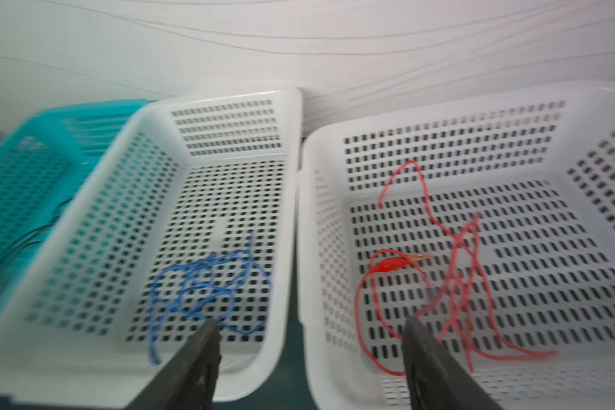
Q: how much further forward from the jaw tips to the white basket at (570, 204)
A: About 19.4 centimeters, forward only.
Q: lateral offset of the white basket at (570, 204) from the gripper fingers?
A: Something like 30.8 centimeters to the right.
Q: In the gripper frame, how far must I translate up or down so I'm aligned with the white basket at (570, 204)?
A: Move the gripper 6.6 centimeters down.
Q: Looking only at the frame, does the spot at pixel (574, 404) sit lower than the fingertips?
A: Yes.
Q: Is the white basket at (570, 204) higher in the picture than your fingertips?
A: Yes.
